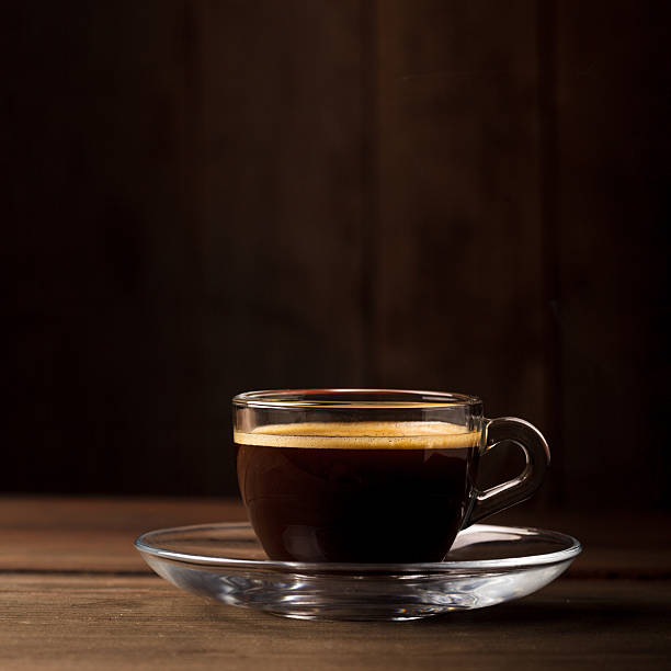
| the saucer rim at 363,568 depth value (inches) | 17 |
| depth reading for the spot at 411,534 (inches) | 19 |
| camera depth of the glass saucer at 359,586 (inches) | 17 |
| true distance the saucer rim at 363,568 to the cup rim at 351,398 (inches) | 4 |
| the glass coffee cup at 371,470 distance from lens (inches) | 19 |
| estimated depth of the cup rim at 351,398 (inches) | 21 |
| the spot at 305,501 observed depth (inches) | 19 |
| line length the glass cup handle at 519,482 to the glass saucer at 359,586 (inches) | 3 |
